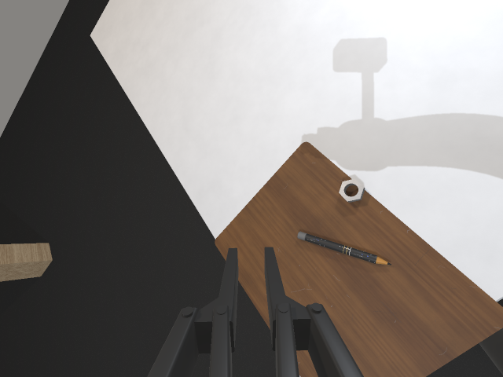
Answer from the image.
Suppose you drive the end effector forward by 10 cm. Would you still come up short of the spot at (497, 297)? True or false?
false

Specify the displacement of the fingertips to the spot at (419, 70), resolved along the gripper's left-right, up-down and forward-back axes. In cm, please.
right 26 cm, up 14 cm, forward 26 cm

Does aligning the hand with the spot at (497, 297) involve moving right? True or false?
true

